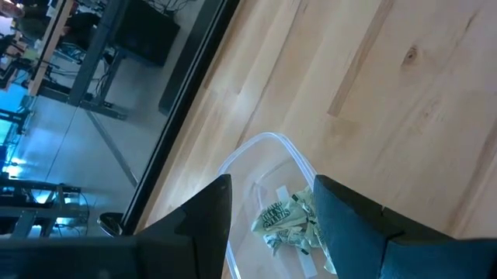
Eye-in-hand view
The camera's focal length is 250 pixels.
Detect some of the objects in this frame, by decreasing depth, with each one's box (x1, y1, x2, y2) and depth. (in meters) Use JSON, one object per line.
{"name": "clear plastic container", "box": [218, 133, 334, 279], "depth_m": 0.263}
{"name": "crumpled green white wrapper", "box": [252, 187, 336, 274], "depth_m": 0.214}

